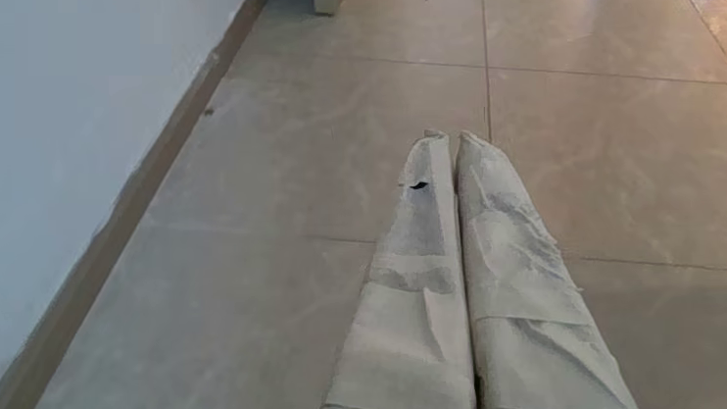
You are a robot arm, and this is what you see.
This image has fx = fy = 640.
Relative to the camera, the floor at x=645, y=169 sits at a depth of 4.0 feet.
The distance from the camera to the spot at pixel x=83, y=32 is 3.0 feet.
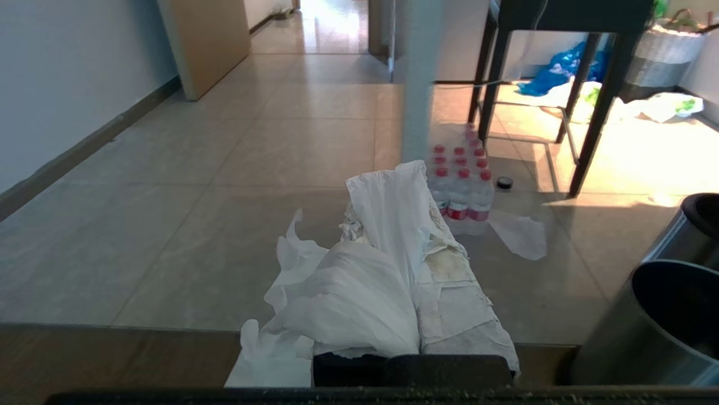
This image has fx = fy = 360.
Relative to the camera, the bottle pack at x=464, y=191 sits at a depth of 3.5 feet.
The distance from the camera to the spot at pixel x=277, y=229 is 3.9 feet.
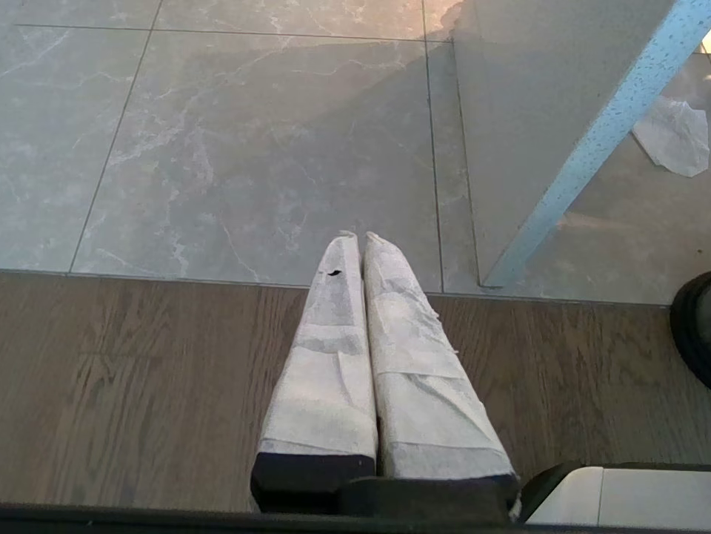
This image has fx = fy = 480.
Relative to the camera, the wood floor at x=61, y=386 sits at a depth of 2.2 feet.
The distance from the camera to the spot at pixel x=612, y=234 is 2.9 feet.
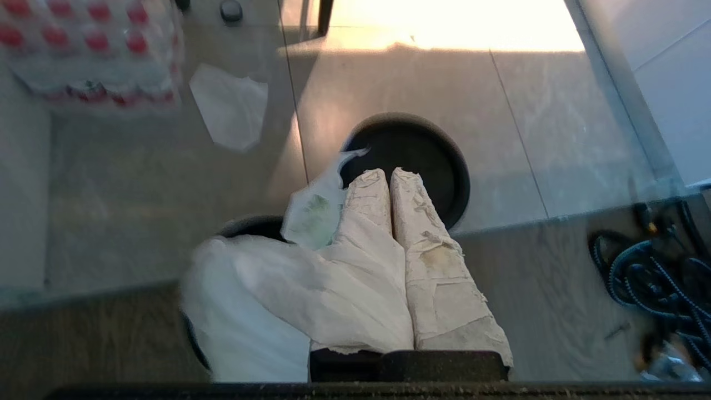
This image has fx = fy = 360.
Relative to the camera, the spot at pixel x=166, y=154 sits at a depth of 2.6 feet.
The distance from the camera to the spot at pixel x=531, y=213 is 3.1 feet.
